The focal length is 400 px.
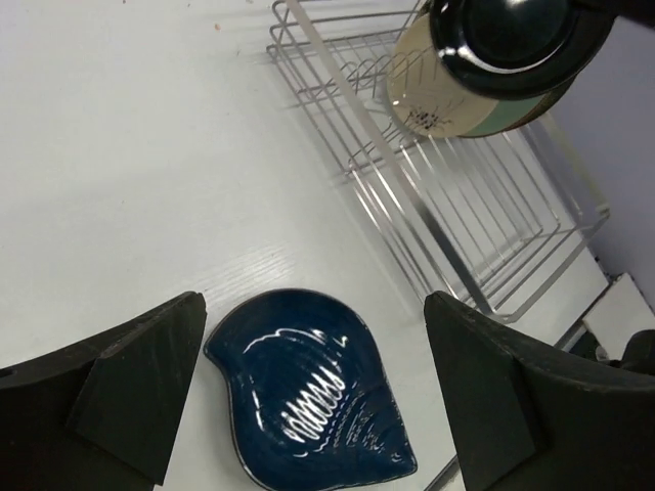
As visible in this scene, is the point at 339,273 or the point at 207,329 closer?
the point at 207,329

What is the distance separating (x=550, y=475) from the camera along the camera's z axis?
6.9 centimetres

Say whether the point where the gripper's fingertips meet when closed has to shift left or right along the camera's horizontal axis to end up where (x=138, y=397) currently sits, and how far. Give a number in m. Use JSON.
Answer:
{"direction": "left", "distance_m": 0.041}

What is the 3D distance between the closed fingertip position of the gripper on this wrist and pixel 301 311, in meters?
0.212

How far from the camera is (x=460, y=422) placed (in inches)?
4.35

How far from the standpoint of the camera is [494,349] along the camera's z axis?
8.6cm

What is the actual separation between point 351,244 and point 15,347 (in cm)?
30.2

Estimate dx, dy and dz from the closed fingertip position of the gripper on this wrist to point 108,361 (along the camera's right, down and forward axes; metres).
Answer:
(-0.041, 0.007, -0.065)

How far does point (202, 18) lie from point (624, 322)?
0.756 meters

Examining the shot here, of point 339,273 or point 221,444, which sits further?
point 339,273

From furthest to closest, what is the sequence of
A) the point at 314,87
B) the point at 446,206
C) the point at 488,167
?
the point at 488,167
the point at 446,206
the point at 314,87

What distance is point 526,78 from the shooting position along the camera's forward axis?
1.234ft

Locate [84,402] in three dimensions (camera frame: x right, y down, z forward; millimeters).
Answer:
(-48, 29, 77)

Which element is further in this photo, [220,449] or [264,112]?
[264,112]

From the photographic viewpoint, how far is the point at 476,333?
97 millimetres

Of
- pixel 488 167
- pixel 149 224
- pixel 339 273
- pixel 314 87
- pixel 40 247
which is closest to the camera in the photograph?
pixel 40 247

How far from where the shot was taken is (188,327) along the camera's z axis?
5.15 inches

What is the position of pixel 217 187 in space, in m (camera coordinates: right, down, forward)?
(-0.109, -0.062, 0.386)

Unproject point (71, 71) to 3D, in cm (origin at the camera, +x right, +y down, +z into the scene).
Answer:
(-23.4, -16.3, 35.7)

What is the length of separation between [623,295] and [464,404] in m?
0.726

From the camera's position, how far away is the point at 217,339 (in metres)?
0.311

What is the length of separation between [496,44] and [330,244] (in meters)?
0.258

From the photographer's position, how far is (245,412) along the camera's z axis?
12.04 inches

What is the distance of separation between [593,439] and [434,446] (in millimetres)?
396

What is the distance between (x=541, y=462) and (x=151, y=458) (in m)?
0.092

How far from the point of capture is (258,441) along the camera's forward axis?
0.994 ft

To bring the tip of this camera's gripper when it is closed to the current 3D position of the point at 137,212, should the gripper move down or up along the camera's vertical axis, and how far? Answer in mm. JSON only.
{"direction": "up", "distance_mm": 50}
